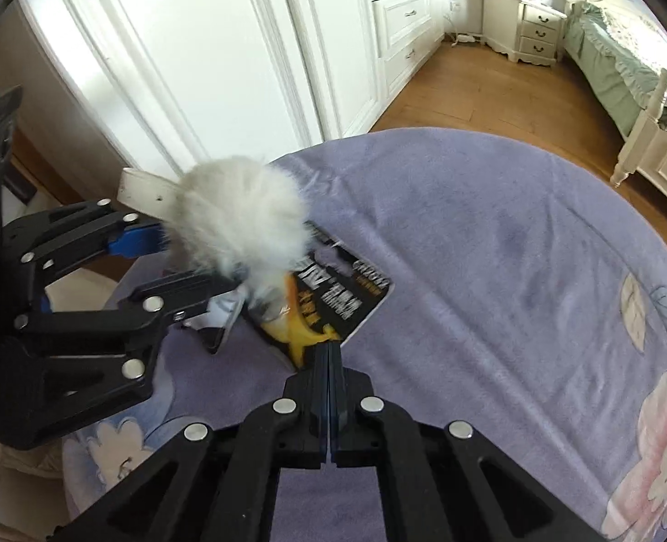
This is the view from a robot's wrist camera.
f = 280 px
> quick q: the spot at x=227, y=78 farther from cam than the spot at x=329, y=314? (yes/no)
yes
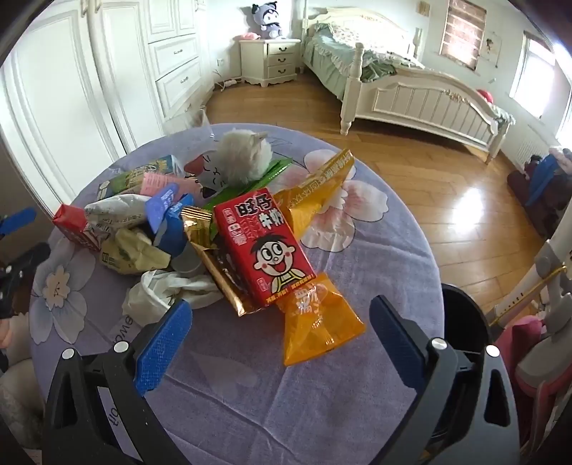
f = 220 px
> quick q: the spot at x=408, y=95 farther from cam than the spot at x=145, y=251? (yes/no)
yes
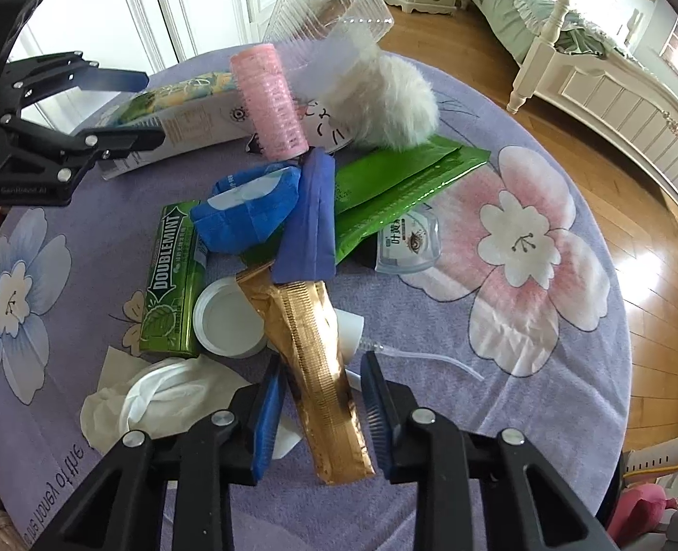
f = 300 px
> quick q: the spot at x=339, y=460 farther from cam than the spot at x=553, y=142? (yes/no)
no
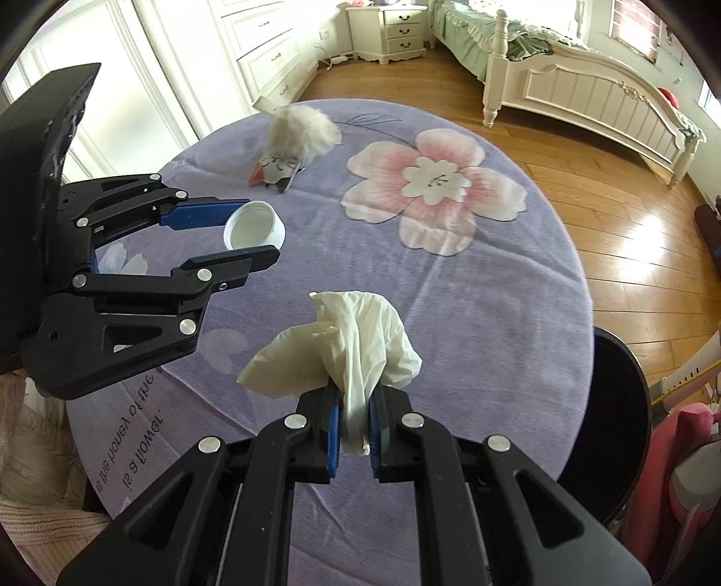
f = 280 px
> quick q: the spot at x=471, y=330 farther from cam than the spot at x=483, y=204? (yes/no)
no
